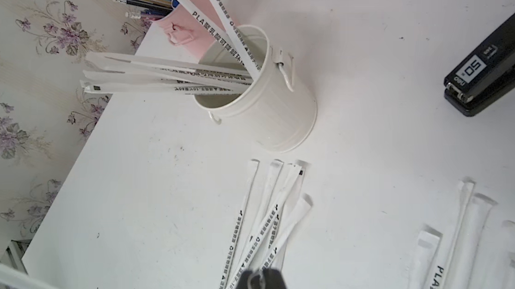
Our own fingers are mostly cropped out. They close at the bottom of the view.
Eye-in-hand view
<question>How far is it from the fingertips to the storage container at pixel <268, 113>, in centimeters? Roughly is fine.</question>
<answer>About 22 centimeters.</answer>
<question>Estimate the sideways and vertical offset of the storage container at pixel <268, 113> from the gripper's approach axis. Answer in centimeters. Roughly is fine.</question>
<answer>1 centimeter right and 5 centimeters down.</answer>
